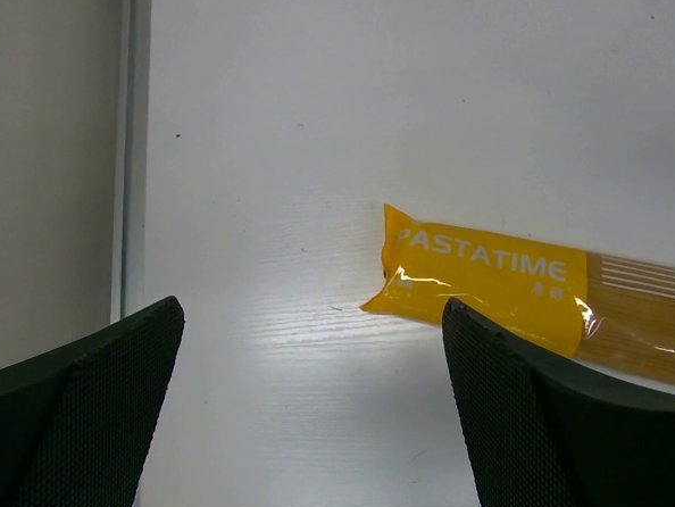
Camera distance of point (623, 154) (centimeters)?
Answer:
35.9 centimeters
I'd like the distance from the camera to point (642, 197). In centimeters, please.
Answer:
35.0 centimeters
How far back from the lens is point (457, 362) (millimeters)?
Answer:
129 millimeters
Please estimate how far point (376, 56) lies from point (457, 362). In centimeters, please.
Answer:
35.0 centimeters
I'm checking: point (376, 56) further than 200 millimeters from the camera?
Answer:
yes
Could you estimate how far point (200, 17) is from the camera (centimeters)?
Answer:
44.5 centimeters
